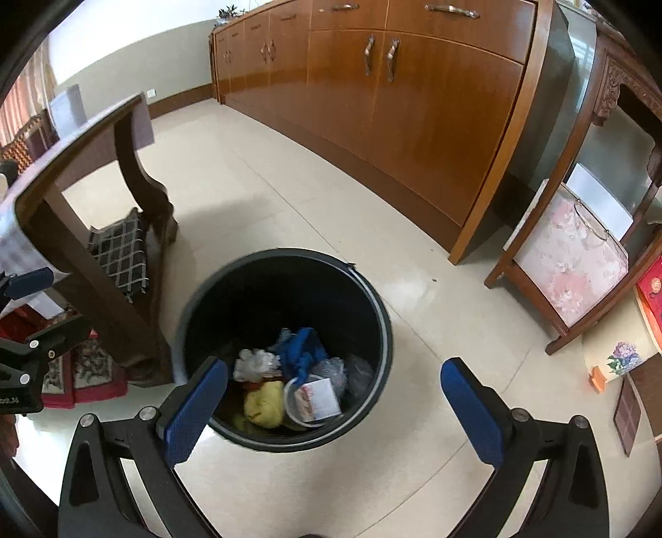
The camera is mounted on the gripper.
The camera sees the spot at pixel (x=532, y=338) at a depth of 53 centimeters.
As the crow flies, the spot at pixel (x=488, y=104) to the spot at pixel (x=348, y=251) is 51 centimeters.
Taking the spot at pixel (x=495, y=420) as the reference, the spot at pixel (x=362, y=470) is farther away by 30 centimeters.
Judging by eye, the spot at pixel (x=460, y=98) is 40 centimeters from the camera.
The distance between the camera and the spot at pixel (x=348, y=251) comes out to 66 centimeters.
